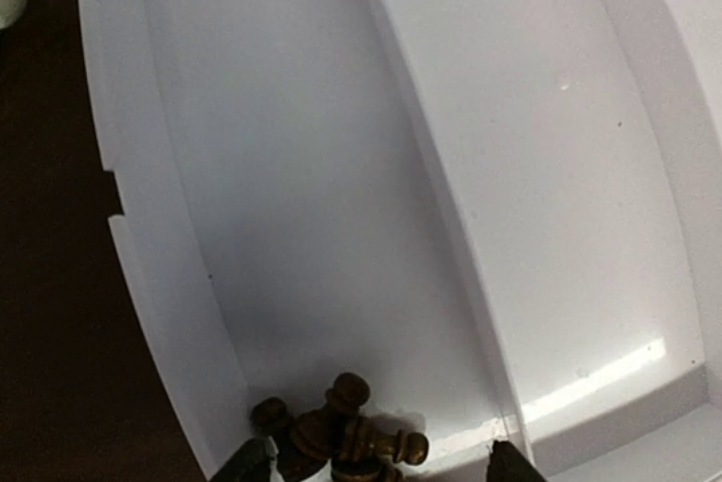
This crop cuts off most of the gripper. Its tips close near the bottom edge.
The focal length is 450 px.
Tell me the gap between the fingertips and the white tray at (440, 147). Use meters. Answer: The separation between the fingertips and the white tray measures 0.091 meters.
